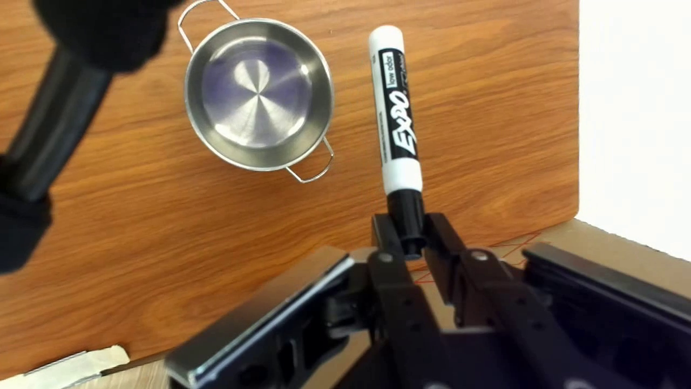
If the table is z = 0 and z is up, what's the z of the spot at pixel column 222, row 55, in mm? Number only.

39

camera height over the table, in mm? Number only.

344

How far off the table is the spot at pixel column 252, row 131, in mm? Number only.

16

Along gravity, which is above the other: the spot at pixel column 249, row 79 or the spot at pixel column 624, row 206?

spot at pixel column 249, row 79

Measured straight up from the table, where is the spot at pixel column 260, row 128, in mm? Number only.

16

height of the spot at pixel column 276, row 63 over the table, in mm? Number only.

24

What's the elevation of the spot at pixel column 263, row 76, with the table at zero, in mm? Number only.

21

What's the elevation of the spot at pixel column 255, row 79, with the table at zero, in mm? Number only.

21

